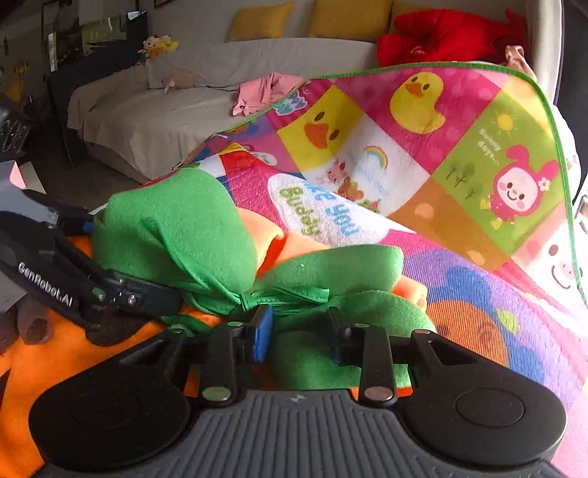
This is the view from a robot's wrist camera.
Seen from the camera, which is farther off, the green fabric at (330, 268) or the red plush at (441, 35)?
The red plush, it's more distant.

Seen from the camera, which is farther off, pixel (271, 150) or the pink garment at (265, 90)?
The pink garment at (265, 90), it's more distant.

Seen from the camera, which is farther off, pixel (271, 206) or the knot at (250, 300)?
Pixel (271, 206), it's more distant.

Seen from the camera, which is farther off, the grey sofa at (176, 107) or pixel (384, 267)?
The grey sofa at (176, 107), it's more distant.

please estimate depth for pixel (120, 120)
It's 39.9 in away.

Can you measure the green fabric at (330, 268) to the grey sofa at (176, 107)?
Looks like 45.0 in.

